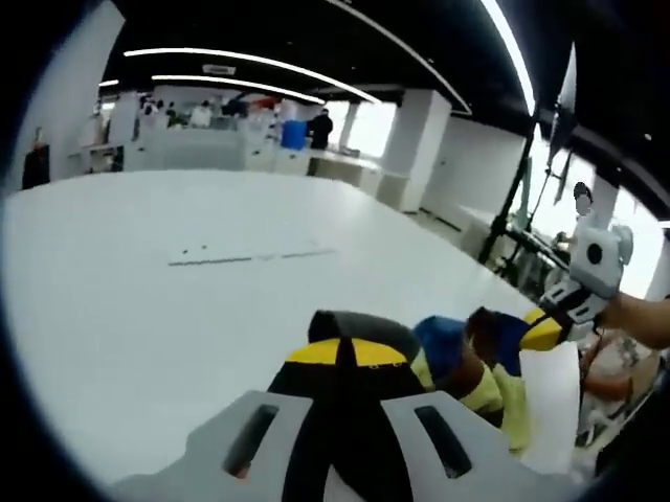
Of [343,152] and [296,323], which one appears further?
[343,152]

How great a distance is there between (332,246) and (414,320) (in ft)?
0.68

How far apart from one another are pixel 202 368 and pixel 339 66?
16.721 ft

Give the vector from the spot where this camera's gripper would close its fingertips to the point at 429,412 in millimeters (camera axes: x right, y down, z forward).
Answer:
(30, 2, -73)

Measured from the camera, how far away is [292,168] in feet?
7.24

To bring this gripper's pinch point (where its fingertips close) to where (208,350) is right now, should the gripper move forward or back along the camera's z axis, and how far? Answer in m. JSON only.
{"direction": "forward", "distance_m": 0.040}

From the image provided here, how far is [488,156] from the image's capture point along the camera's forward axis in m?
3.40

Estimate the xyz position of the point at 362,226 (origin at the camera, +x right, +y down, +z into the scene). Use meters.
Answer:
(0.049, -0.054, 0.572)

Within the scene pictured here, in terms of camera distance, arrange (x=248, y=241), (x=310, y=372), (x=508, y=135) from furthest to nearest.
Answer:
(x=508, y=135)
(x=248, y=241)
(x=310, y=372)

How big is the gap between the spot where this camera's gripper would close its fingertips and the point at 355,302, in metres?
0.17

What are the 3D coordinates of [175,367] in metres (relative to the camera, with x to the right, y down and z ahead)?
(-0.149, 0.107, 0.132)

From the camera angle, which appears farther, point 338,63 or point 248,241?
point 338,63

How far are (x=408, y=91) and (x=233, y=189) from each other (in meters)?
4.38

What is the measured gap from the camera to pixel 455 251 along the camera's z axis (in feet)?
2.03

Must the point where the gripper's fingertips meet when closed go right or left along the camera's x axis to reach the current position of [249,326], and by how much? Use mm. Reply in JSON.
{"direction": "left", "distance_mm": 96}

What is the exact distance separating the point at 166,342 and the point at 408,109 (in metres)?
4.57

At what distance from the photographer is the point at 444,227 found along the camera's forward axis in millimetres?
4053

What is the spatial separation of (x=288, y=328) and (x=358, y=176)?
109.06 inches

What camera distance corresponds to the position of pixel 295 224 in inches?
18.27

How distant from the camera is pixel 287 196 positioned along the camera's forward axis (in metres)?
0.63

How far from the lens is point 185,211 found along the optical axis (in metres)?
0.37

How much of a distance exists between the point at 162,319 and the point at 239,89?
20.967 ft

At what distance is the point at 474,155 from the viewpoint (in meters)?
3.61

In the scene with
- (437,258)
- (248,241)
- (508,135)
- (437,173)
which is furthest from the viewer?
(437,173)

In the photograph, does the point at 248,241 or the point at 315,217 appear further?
the point at 315,217

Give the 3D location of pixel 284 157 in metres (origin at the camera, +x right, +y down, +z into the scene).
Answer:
(-0.613, -0.926, 2.104)

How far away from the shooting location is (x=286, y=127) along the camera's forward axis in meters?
2.10
